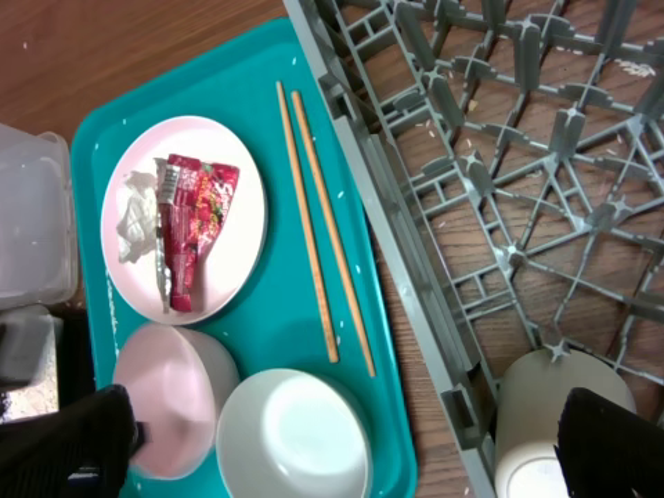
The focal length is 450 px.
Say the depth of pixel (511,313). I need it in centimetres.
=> 30.0 centimetres.
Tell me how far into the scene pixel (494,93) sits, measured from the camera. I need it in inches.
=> 12.3 inches.
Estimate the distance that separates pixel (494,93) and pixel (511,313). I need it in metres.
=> 0.154 metres.
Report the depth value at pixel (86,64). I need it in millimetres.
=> 501 millimetres.
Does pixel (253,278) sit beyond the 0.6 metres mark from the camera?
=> Nope.
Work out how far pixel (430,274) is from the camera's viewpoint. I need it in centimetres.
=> 27.1 centimetres.
